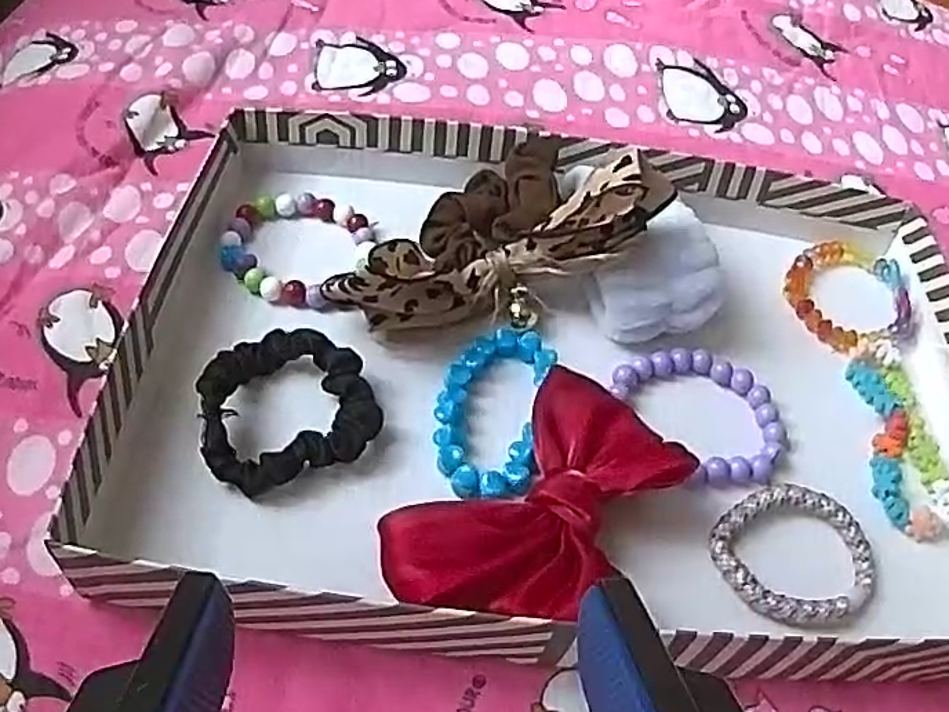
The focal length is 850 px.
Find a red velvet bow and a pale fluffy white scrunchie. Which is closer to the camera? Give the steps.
Red velvet bow: pixel (531, 525), depth ≈ 25.4 cm
Pale fluffy white scrunchie: pixel (655, 297), depth ≈ 30.8 cm
Comparison: 25.4 < 30.8
Answer: red velvet bow
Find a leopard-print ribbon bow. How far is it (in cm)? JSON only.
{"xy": [500, 251], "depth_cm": 32.8}
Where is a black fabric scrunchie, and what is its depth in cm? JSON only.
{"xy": [286, 431], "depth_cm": 29.8}
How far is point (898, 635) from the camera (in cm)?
25.2
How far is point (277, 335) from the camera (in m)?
0.309
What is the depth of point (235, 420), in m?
0.299
